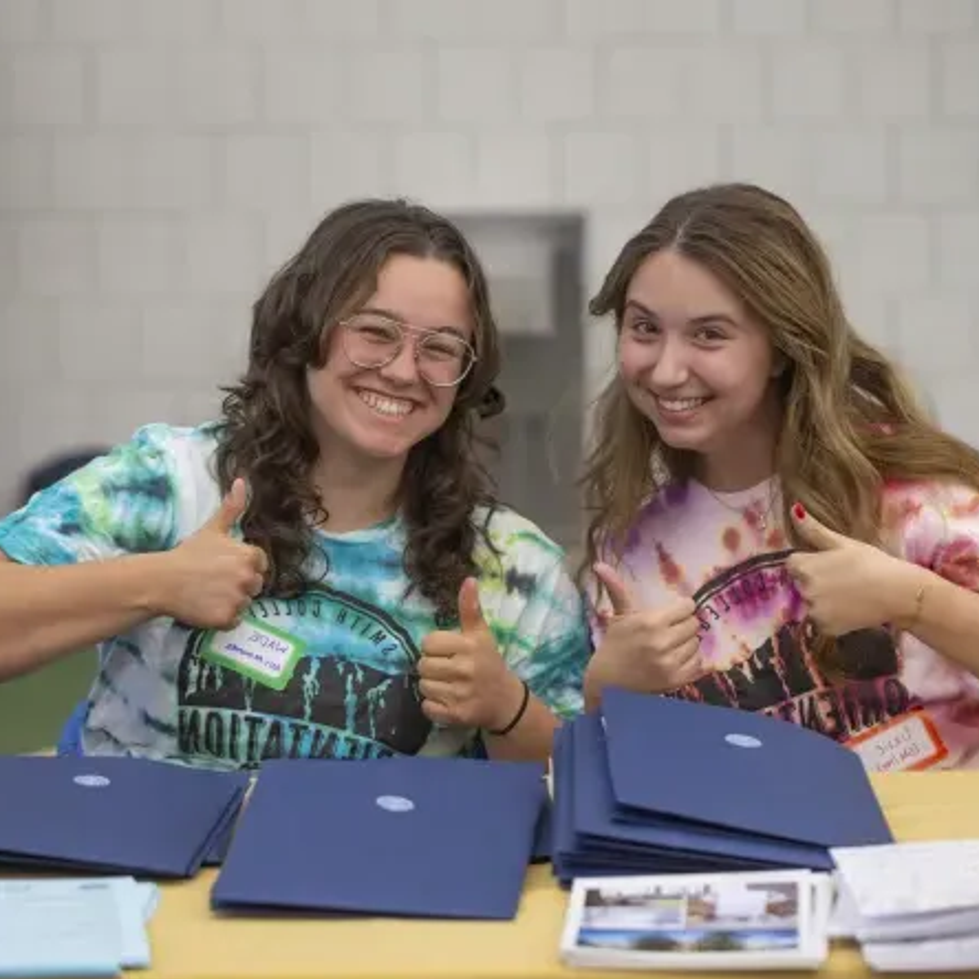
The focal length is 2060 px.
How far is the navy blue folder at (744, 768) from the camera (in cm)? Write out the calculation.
Endpoints: (605, 743), (876, 798)
Real size ≈ 23.1 cm
Size in the image = √((876 - 605)² + (798 - 743)²) = 277 px
Distance from the camera = focal length · real size / size in the image = 2060 · 23.1 / 277 = 171.8 cm
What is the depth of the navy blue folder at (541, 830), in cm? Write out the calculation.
Endpoints: (547, 797), (537, 863)
Real size ≈ 5.6 cm
Size in the image = √((547 - 537)² + (863 - 797)²) = 67 px
Distance from the camera = focal length · real size / size in the image = 2060 · 5.6 / 67 = 172.2 cm
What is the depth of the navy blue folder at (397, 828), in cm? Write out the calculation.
Endpoints: (236, 828), (535, 843)
Real size ≈ 24.1 cm
Size in the image = √((535 - 236)² + (843 - 828)²) = 299 px
Distance from the camera = focal length · real size / size in the image = 2060 · 24.1 / 299 = 166.0 cm
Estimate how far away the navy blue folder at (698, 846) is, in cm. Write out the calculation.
Endpoints: (554, 863), (825, 849)
Real size ≈ 21.3 cm
Size in the image = √((825 - 554)² + (863 - 849)²) = 271 px
Distance from the camera = focal length · real size / size in the image = 2060 · 21.3 / 271 = 161.9 cm
